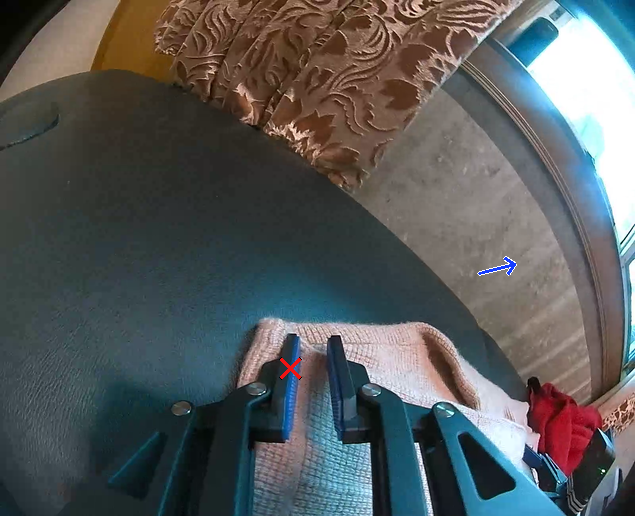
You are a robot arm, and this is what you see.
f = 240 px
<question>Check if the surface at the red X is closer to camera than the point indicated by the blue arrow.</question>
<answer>yes</answer>
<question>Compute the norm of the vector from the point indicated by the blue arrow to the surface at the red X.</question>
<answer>approximately 51.8 cm</answer>
